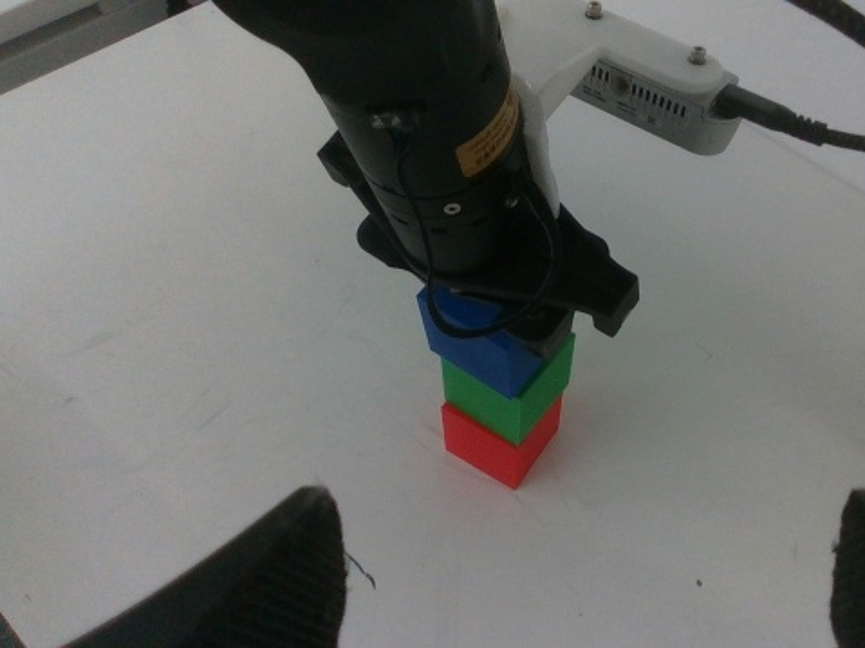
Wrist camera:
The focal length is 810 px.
Horizontally speaking, is the green cube right of the tool tip? True or false? Answer: False
In the approach direction, what's the distance between the fingertips and the green cube, in cm? Answer: 27.3
